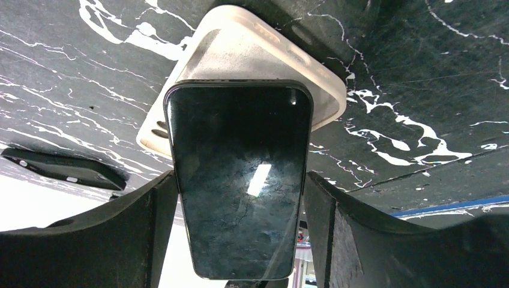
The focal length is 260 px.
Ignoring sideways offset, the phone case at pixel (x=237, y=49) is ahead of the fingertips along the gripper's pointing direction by 2.2 cm.
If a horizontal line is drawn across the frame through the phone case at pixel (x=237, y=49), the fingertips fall below it.
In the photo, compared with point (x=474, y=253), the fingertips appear higher.
